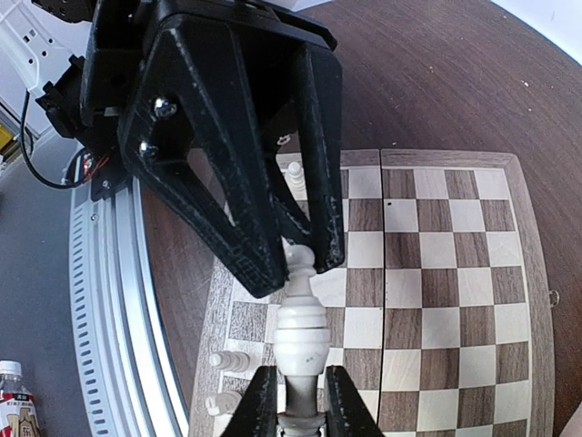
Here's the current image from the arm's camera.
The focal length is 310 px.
In this image, the depth of the spot at pixel (518, 56) is roughly 34.2 centimeters.
The range from the camera to the spot at pixel (235, 306) is 23.7 centimeters.
The picture puts the spot at pixel (395, 66) at a depth of 36.6 centimeters.
Measured in 3D, the distance from the spot at pixel (518, 56) to the spot at pixel (316, 209) is 47.7 centimeters.
The 3D distance between the spot at pixel (450, 179) and the spot at pixel (286, 302) comes to 21.8 centimeters.
The extra depth of the spot at pixel (486, 342) over the spot at pixel (286, 302) is 9.1 centimeters.
In this image, the depth of the spot at pixel (316, 209) is roughly 10.0 centimeters.
